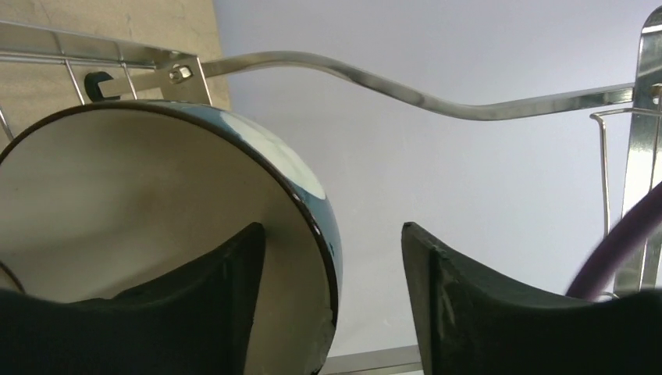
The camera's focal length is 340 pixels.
Q: Report the depth value at the spot at [454, 28].
A: In this image, the depth of the spot at [454, 28] is roughly 46.9 centimetres.
Q: Looking at this photo, would you say the spot at [435, 30] is nearer to the camera than the spot at [210, 283]? Answer yes or no.
A: No
Q: The spot at [435, 30] and the spot at [373, 255]: distance?
A: A straight line from the spot at [435, 30] to the spot at [373, 255] would be 33.7 centimetres long.
Q: What distance is the spot at [263, 44] from the camera at?
A: The spot at [263, 44] has a depth from the camera of 48.8 centimetres.
Q: From this vantage point, how far off is the spot at [373, 255]?
A: The camera depth at the spot at [373, 255] is 51.8 centimetres.
